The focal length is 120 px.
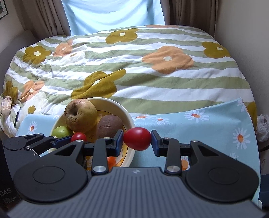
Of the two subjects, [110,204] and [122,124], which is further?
[122,124]

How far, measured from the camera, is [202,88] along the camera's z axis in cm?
50.2

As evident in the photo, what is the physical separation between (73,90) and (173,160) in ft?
2.234

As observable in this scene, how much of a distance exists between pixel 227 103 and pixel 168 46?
0.598 metres

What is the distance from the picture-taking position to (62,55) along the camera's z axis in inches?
36.16

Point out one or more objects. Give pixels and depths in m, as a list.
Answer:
- larger oval red tomato (137,138): 0.128 m

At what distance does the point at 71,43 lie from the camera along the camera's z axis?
96.0cm

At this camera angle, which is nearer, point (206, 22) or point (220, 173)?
point (220, 173)

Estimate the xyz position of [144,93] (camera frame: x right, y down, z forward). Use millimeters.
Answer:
(38, -43, 541)

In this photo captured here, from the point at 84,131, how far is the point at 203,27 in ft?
4.489

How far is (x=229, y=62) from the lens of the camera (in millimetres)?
547

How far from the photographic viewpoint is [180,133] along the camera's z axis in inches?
9.35

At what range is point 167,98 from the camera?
1.680 ft

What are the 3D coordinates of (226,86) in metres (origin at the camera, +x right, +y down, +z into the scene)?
(0.418, -0.075, 0.467)

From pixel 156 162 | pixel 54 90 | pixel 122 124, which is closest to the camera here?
pixel 156 162

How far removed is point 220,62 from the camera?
1.881 feet

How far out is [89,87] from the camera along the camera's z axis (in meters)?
0.614

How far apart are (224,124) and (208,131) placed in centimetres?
5.0
